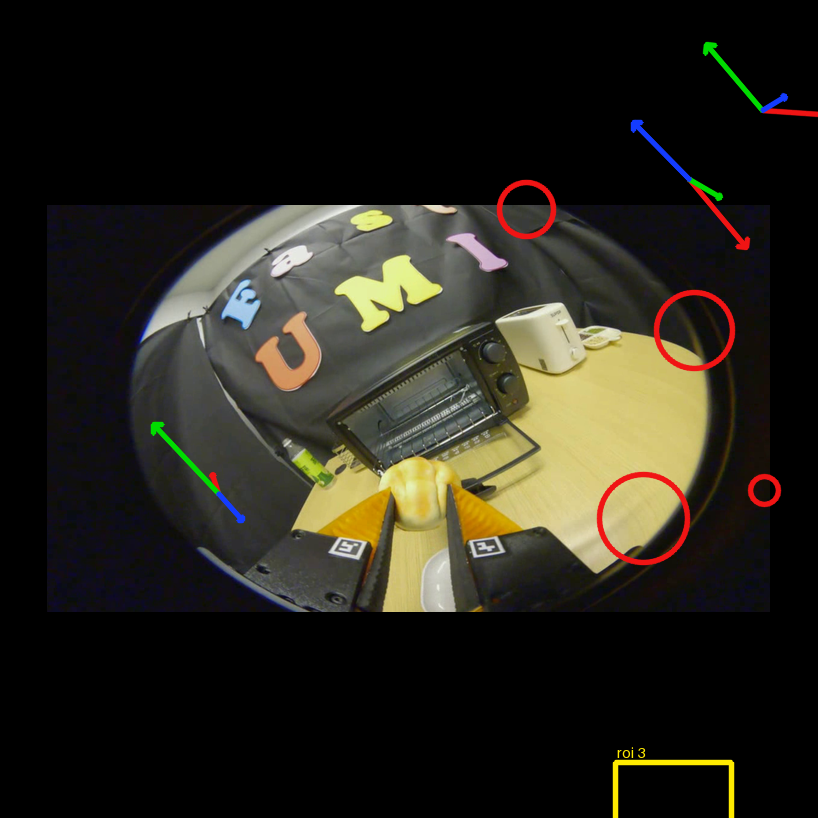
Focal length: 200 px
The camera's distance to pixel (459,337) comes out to 11 in.
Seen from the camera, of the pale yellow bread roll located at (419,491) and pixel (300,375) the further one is pixel (300,375).
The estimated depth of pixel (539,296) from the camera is 23 in.
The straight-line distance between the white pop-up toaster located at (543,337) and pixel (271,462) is 43 in.
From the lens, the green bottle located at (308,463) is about 19 in away.
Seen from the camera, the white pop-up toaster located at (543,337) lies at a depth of 12 in.
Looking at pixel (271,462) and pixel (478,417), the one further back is pixel (271,462).
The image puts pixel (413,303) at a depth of 25 in.
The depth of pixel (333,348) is 26 in.
